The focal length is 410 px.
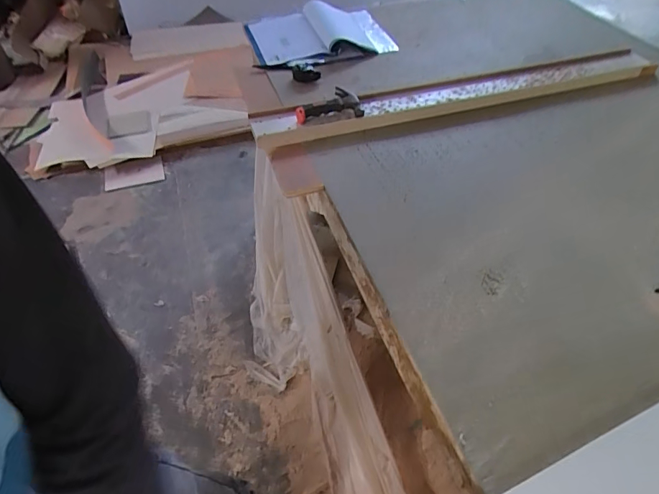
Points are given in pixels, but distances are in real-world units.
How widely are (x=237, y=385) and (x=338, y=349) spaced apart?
0.415 metres

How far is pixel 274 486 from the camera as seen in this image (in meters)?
1.177

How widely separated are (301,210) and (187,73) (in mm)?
1582

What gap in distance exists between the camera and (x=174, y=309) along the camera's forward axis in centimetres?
156.0

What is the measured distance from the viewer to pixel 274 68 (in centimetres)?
108.8

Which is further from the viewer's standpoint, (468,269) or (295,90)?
(295,90)

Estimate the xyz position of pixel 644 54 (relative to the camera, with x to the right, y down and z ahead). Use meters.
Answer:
(0.842, -0.513, 1.108)

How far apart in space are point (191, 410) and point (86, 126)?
5.366 ft

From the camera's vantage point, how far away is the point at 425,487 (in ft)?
3.371

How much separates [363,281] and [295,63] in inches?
26.67

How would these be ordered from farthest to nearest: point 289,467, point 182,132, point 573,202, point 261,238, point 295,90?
point 182,132
point 261,238
point 289,467
point 295,90
point 573,202

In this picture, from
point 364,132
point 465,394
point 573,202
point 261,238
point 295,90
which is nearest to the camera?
point 465,394

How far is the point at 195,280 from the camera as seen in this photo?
1.756m

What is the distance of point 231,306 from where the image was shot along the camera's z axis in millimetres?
1634

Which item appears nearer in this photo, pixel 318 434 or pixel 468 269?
pixel 468 269

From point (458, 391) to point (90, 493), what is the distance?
0.448 meters

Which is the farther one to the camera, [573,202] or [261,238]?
[261,238]

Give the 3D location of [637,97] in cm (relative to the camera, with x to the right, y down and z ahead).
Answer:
(74.4, -36.2, 100.4)

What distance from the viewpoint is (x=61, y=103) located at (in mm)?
2273

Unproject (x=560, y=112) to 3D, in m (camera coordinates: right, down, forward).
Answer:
(0.552, -0.322, 0.990)

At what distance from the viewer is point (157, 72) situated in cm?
255.8

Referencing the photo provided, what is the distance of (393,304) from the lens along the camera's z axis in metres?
0.675

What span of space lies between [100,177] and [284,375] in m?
1.411
